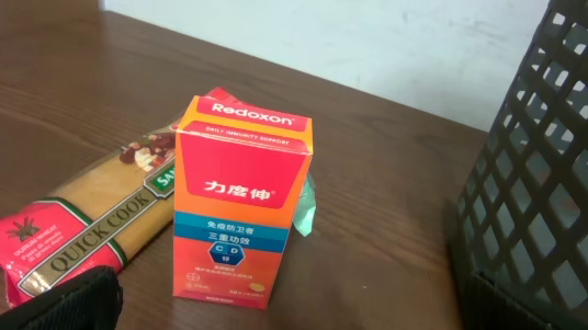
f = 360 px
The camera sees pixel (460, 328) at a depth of 0.285 metres.
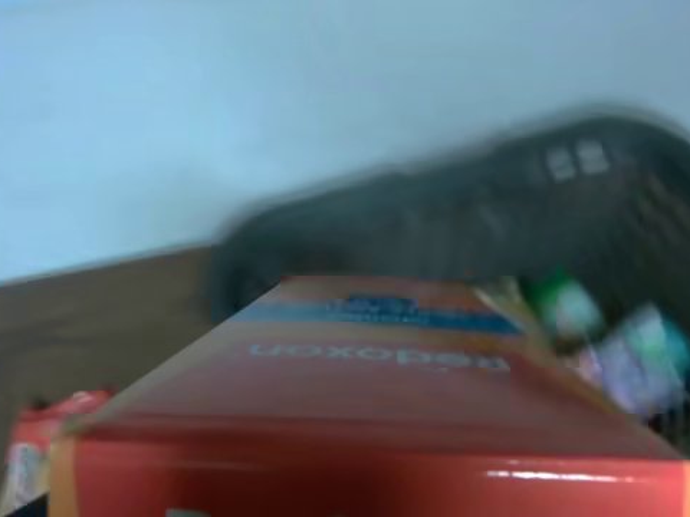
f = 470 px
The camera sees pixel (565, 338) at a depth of 0.491 metres.
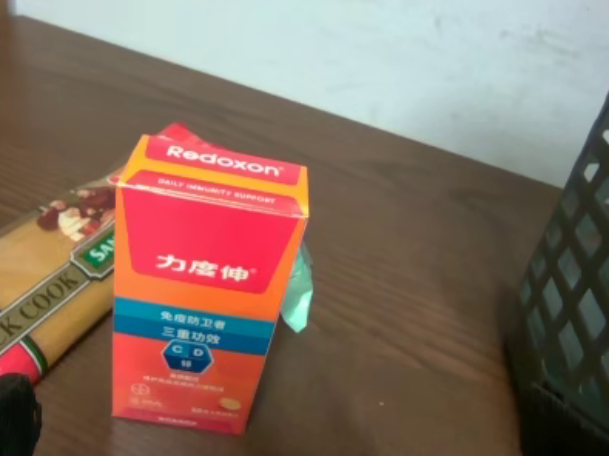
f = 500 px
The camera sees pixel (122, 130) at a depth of 0.481 metres.
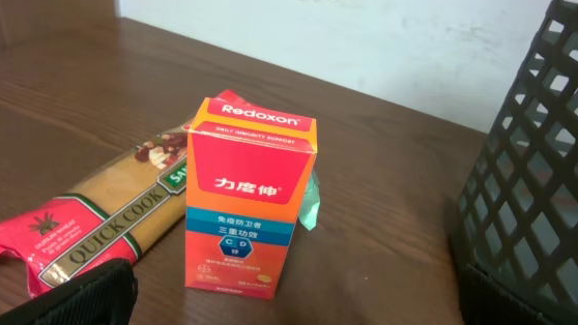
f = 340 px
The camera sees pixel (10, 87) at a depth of 0.422 metres.
